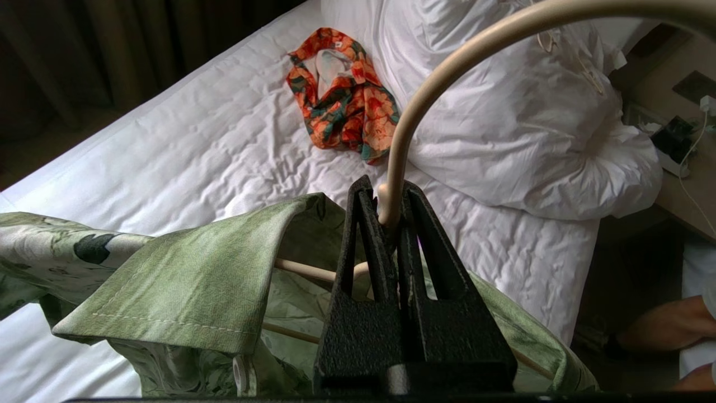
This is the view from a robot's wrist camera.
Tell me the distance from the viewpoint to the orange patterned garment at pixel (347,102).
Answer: It's 89.0 cm away.
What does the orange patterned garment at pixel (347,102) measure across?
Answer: Roughly 22.2 cm.
